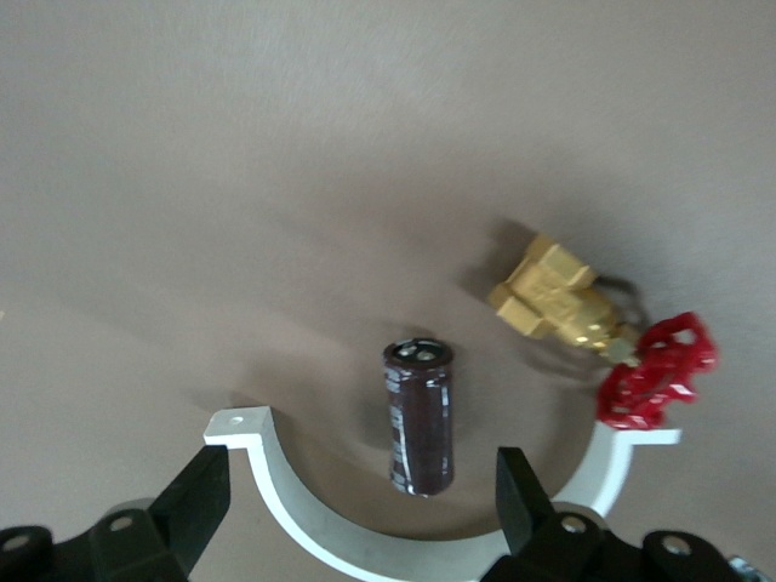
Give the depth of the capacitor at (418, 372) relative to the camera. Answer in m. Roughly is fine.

0.19

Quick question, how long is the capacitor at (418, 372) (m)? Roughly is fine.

0.07

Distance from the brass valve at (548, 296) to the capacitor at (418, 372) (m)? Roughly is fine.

0.06

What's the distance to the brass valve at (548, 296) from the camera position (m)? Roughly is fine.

0.17

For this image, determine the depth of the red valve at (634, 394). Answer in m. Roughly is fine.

0.17

